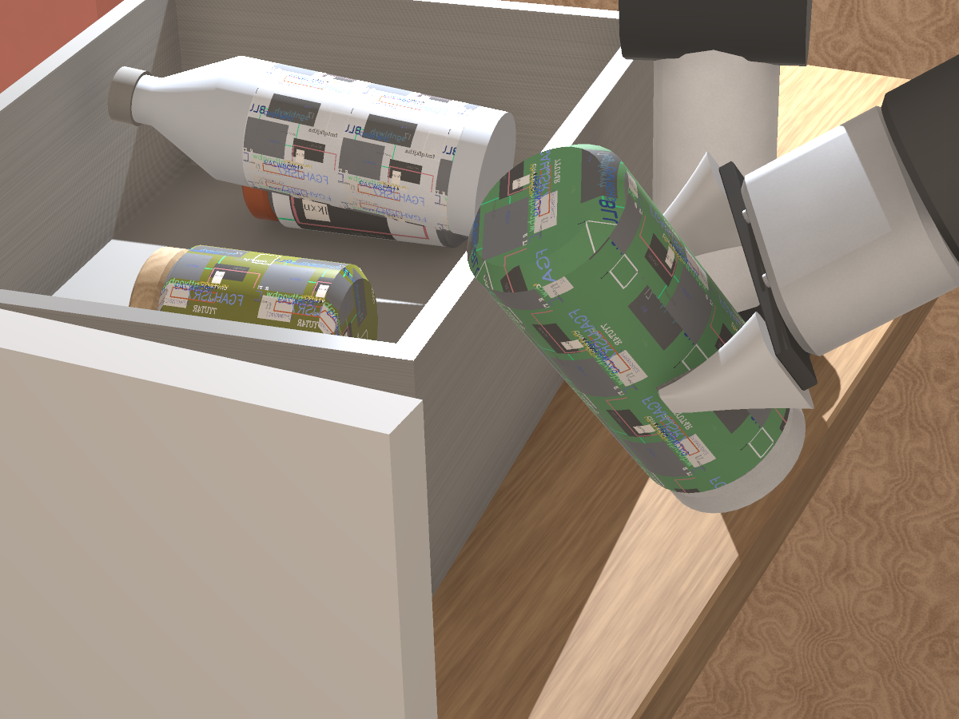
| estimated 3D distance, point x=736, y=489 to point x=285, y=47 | 1.9 feet |
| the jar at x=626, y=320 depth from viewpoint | 2.5 feet |
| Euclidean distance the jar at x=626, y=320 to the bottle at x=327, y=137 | 1.4 feet |
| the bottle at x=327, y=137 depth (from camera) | 3.8 feet |
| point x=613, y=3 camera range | 5.6 feet |
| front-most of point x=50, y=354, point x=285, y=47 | point x=50, y=354 |
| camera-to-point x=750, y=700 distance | 6.4 feet |
